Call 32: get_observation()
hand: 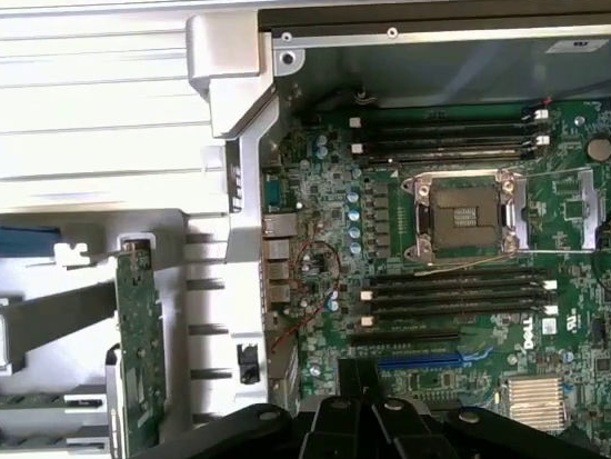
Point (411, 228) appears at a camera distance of 36 centimeters.
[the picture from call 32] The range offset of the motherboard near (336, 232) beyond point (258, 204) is 13 centimeters.
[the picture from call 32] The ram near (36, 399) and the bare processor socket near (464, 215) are 39 centimeters apart.
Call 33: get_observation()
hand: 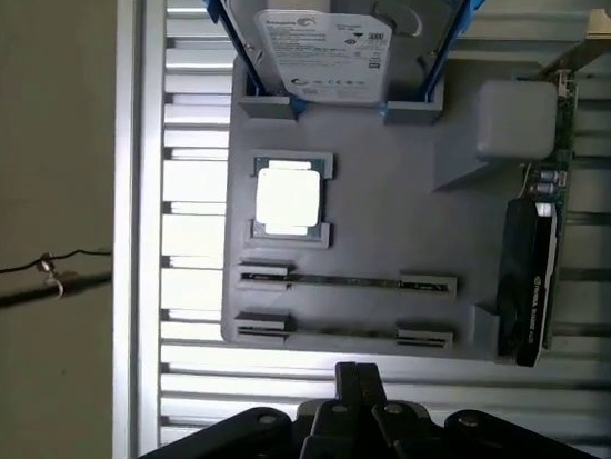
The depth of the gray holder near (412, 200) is 30 centimeters.
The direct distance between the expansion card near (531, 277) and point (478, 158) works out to 9 centimeters.
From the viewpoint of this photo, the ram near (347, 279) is 30 centimeters away.
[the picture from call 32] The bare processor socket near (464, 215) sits 35 centimeters from the camera.
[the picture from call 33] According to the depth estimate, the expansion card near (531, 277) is 22 centimeters from the camera.
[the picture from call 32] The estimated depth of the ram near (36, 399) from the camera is 37 centimeters.
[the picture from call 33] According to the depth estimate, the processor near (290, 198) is 30 centimeters from the camera.
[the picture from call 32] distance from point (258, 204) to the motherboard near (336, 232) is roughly 14 centimeters
